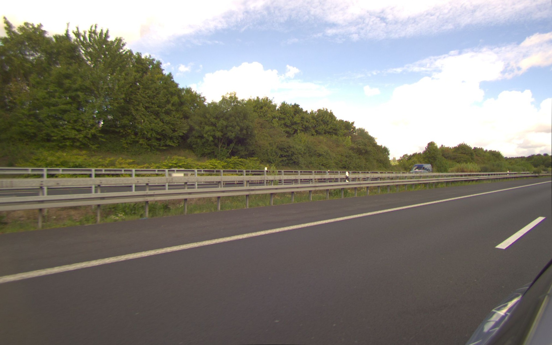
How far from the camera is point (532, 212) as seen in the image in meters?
10.0

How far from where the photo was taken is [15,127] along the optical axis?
79.8 ft

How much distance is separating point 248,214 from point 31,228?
5.75 metres

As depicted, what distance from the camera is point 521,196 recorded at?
53.2 ft

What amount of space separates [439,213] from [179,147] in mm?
30748

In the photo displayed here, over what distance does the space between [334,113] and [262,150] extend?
28.0m

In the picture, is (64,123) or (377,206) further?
(64,123)

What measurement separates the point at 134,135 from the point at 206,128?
7.68 metres

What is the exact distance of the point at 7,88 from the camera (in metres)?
26.2

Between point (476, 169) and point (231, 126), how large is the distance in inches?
1136

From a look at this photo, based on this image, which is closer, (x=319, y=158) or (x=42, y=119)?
(x=42, y=119)

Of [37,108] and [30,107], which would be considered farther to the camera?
[37,108]

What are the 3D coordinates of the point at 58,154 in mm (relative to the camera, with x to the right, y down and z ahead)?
(-17417, -1147, 23292)

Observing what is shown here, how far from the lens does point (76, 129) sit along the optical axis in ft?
93.1

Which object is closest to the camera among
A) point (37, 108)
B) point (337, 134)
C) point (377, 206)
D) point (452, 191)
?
point (377, 206)

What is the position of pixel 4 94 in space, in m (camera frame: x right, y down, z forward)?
(-23.63, -6.34, 25.15)

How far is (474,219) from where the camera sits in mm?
8530

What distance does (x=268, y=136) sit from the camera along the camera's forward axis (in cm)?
4332

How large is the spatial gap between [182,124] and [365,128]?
48.4 meters

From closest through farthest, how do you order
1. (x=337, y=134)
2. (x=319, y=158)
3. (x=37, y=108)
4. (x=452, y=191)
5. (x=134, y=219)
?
(x=134, y=219) < (x=452, y=191) < (x=37, y=108) < (x=319, y=158) < (x=337, y=134)

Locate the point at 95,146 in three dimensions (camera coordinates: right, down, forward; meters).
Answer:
(-16.93, -2.08, 27.23)

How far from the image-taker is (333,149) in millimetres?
51287

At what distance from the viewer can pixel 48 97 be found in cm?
2576
